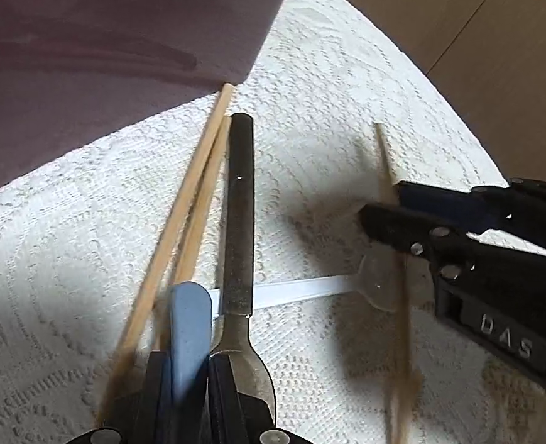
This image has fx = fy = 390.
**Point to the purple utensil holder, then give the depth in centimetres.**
column 72, row 44, 10.5 cm

